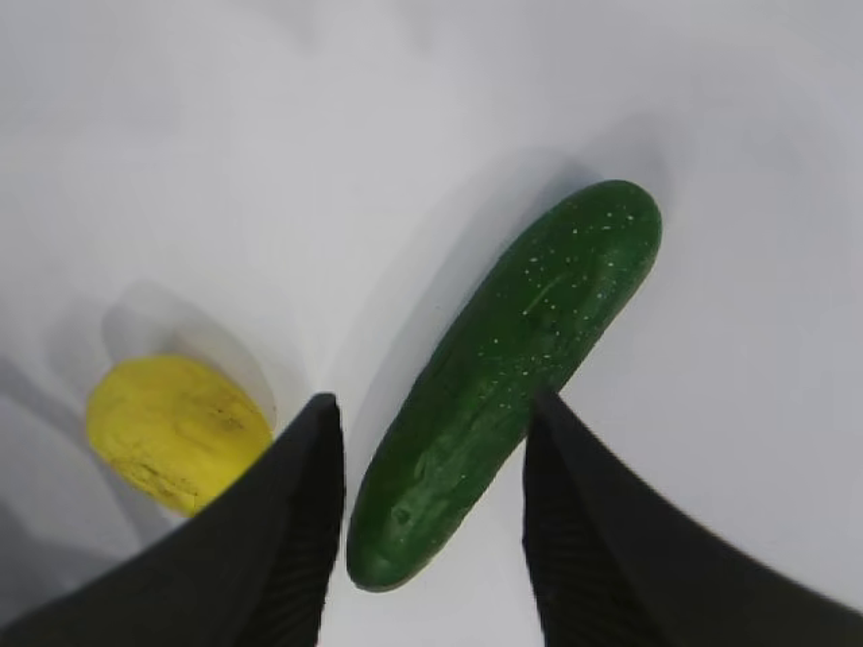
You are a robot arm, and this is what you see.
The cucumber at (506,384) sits 10.3 cm from the gripper's fingertips.
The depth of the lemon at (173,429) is 22.5 cm.
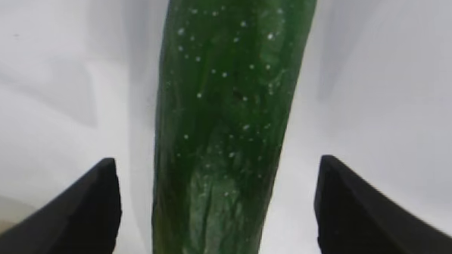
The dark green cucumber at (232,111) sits 3.1 cm from the gripper's fingertips.
